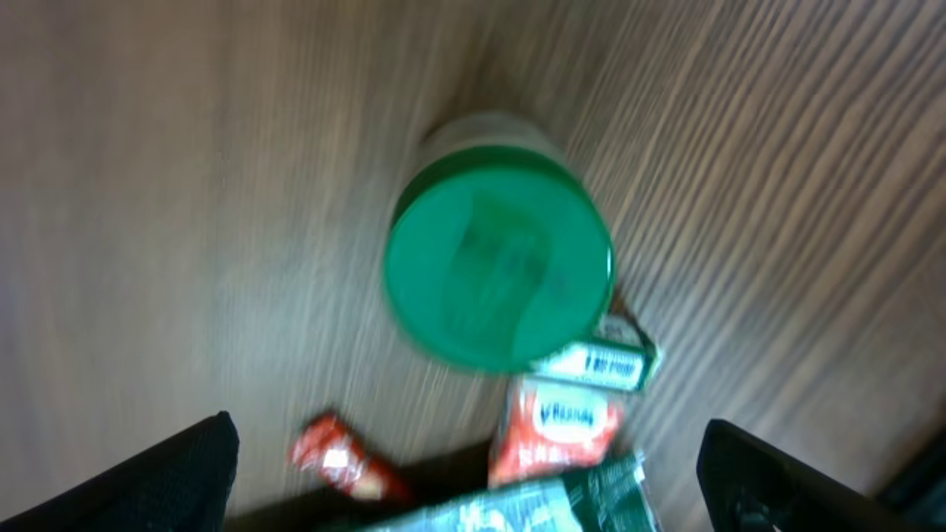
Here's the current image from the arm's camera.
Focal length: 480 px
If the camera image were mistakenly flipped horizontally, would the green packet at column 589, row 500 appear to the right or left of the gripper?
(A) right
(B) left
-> (B)
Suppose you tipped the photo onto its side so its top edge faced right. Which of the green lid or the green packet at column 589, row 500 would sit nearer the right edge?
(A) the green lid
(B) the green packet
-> (A)
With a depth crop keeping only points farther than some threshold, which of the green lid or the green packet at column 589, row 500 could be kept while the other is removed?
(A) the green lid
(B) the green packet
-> (B)
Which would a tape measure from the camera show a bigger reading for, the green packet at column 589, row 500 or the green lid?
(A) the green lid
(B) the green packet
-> (B)
